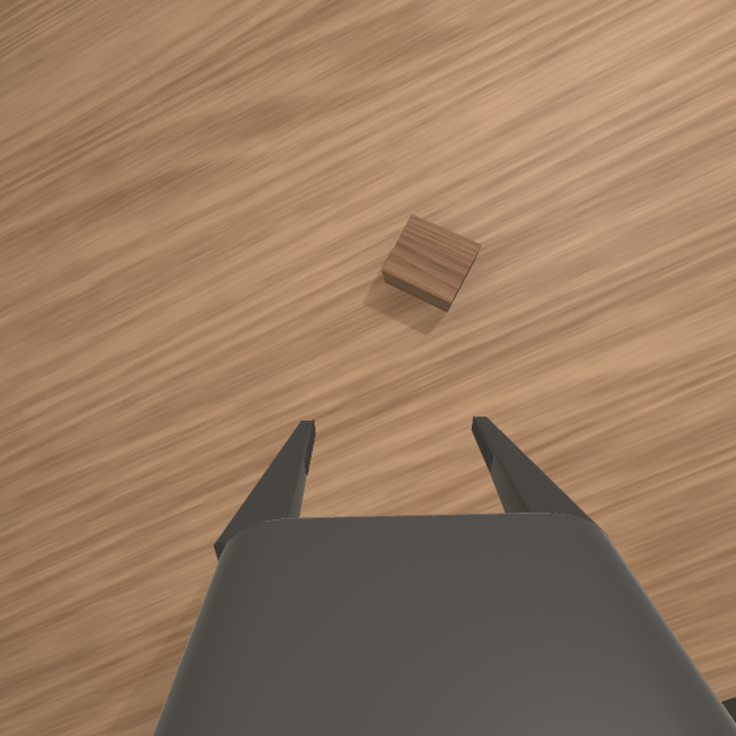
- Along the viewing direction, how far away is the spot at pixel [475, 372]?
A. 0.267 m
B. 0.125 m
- A.
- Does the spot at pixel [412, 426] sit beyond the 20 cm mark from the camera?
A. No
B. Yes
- B.
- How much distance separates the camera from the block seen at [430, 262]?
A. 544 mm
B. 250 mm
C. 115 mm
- B.
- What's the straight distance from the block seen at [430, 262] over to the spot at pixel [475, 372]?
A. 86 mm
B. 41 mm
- A.
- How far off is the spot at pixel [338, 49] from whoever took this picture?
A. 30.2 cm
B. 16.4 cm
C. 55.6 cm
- A.
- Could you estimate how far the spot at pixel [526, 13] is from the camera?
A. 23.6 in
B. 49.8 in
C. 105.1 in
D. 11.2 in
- D.
